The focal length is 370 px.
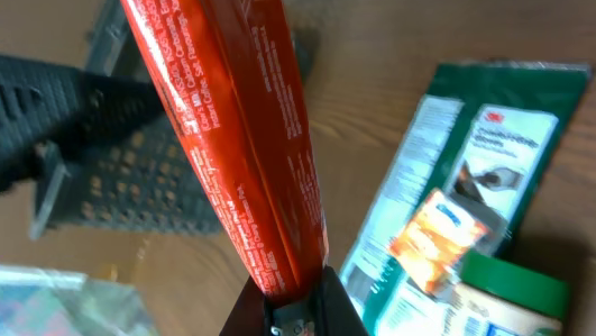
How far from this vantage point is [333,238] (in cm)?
44.2

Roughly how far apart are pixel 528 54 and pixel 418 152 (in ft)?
0.427

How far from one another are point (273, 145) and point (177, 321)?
2.237 feet

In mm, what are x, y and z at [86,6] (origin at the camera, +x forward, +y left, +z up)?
(729, 433, 332)

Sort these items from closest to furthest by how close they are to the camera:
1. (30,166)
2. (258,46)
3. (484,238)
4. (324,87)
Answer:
(258,46) < (30,166) < (484,238) < (324,87)

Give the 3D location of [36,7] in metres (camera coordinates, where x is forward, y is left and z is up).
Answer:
(0.686, 0.509, 0.312)

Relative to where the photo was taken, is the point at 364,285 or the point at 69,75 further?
the point at 364,285

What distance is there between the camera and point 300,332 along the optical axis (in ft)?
0.280

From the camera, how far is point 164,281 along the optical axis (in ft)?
2.433

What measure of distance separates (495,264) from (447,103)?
18.2cm

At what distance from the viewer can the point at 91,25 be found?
2.438 feet

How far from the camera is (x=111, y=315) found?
35.09 inches

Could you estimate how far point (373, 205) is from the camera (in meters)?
0.411

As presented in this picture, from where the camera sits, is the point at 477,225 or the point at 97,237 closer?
the point at 477,225

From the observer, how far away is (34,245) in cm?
76.3

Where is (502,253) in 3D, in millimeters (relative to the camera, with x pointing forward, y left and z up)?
(299, -166, -69)

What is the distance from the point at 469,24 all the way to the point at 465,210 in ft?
0.701

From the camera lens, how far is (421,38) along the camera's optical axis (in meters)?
0.434

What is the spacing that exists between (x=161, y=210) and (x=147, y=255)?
0.425m

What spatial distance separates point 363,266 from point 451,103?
188mm

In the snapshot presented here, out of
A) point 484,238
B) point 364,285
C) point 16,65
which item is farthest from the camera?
point 364,285

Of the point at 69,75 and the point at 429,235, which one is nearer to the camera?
the point at 69,75

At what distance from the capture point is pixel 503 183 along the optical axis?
30.7 cm
